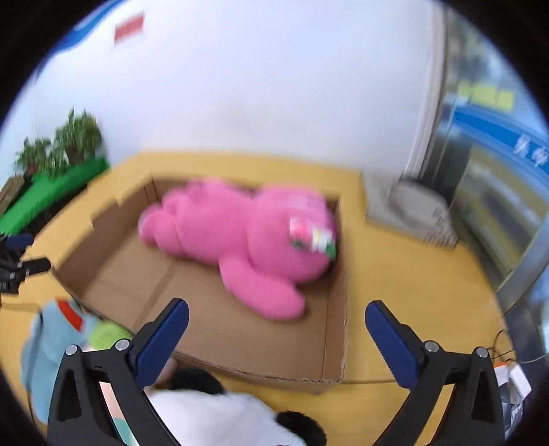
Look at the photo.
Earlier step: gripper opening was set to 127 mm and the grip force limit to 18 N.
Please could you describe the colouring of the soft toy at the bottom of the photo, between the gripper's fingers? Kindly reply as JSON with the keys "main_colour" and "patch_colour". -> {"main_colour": "white", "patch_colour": "black"}
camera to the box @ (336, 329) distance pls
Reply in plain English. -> The camera is separated from the box @ (336, 329) by 22.5 centimetres.
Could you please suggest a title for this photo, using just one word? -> Plushies
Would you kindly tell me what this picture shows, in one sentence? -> A pink plush toy lies in an open cardboard box on a light wooden surface, with more soft toys in the foreground and a gripper's two fingers reaching into view.
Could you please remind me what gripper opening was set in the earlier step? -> The gripper opening was set to 127 mm.
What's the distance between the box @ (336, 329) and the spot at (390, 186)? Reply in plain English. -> The actual distance between the box @ (336, 329) and the spot at (390, 186) is close to 54.9 centimetres.
